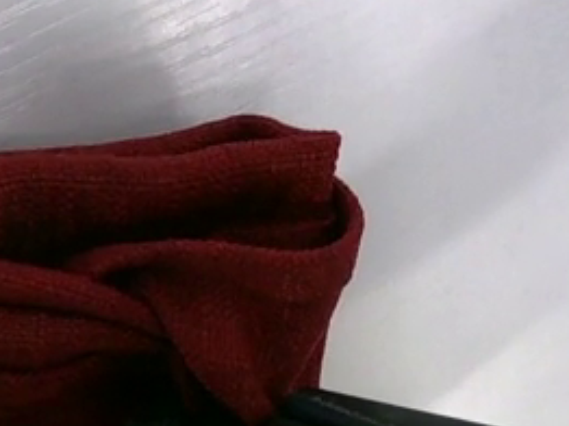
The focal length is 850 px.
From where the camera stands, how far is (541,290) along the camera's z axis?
0.232m

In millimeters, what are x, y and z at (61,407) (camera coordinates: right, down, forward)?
(-32, 28, 118)

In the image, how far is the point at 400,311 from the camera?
0.200 metres

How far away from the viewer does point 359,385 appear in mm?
200

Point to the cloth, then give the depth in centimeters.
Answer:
(68,292), 11.2 centimeters

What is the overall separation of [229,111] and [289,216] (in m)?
0.027

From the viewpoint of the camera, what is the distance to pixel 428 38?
0.568ft

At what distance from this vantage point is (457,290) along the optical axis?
0.209 metres

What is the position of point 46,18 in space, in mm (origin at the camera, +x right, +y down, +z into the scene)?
(-35, -28, 126)

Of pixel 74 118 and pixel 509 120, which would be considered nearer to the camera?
pixel 74 118

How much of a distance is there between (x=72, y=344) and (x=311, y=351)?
37mm

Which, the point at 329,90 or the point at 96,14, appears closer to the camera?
the point at 96,14

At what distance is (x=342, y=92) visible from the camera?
0.165m

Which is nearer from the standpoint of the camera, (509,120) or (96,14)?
(96,14)

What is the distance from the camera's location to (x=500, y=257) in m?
0.215

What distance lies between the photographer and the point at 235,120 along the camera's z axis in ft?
0.478

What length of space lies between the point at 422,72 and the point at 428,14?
11 millimetres

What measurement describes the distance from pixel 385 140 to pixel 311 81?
2.5cm
